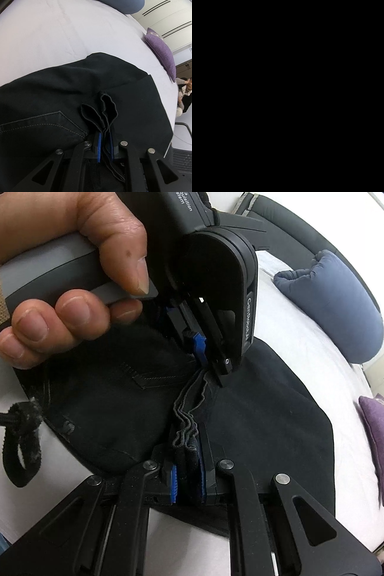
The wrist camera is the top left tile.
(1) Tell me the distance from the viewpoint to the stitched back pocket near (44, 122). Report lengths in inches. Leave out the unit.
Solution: 3.5
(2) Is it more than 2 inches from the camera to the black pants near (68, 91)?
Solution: yes
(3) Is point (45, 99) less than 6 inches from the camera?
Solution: yes
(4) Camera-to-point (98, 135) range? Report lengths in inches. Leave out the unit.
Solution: 3.8
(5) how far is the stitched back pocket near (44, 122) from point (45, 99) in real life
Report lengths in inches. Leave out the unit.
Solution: 1.1
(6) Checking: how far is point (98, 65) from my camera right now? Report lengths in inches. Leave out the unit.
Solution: 6.0
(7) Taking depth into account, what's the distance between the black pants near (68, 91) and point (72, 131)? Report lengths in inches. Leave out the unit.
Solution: 2.0
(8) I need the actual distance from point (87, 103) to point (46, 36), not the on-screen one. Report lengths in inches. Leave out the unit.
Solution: 6.4
